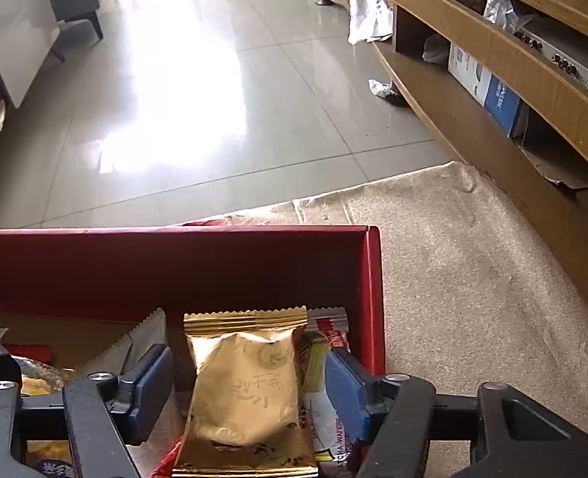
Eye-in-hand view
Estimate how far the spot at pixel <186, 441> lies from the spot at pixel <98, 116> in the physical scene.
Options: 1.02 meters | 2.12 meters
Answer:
1.02 meters
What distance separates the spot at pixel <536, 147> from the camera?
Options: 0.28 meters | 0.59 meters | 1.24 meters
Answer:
0.59 meters
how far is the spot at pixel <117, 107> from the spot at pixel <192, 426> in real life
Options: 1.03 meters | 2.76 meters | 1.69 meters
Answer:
1.03 meters
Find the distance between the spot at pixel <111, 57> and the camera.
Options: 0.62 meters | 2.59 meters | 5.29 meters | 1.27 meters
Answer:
1.27 meters
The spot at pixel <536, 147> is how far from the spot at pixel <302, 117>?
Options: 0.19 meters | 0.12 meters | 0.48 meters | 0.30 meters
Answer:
0.48 meters
